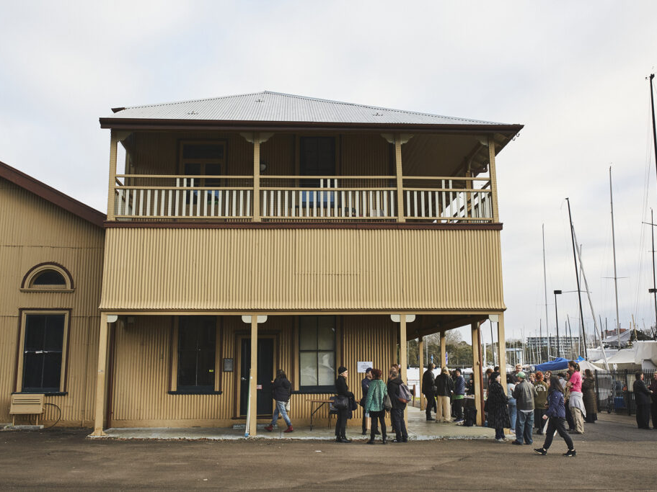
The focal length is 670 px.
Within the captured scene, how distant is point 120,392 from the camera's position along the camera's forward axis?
16.9m

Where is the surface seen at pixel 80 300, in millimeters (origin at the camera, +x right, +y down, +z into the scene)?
(-6495, 1415, 17552)

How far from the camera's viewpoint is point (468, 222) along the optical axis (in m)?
18.4

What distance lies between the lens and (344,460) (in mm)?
12094

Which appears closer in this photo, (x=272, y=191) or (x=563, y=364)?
(x=272, y=191)

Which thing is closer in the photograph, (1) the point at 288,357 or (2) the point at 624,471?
(2) the point at 624,471

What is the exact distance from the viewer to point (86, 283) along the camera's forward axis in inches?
693

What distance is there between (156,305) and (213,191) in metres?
3.69

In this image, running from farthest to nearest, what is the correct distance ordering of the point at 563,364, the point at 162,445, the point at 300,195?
the point at 563,364, the point at 300,195, the point at 162,445

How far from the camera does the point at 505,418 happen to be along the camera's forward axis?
601 inches

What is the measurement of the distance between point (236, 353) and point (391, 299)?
14.6ft

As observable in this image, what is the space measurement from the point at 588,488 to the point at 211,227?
9.96 m

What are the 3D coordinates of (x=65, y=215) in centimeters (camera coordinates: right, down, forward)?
(-701, -81, 1786)

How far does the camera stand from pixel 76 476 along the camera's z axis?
10.4 m

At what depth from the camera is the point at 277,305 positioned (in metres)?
15.9

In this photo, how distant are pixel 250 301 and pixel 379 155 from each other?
19.7ft

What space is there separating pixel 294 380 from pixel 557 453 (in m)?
6.77

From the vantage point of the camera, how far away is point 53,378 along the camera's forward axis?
17239mm

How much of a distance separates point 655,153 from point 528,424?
23.4 m

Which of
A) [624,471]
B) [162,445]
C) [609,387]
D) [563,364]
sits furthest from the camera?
[563,364]

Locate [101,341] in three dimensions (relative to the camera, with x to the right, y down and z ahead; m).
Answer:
(-5.28, 2.21, 15.58)

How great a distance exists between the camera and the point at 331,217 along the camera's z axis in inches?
650

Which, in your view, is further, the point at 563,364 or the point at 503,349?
the point at 563,364
